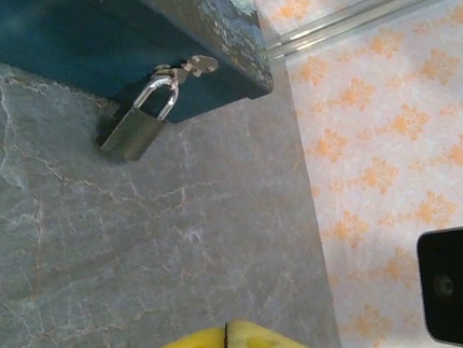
Q: Need the padlock's length.
(a) 2.6 cm
(b) 10.6 cm
(c) 5.3 cm
A: (c)
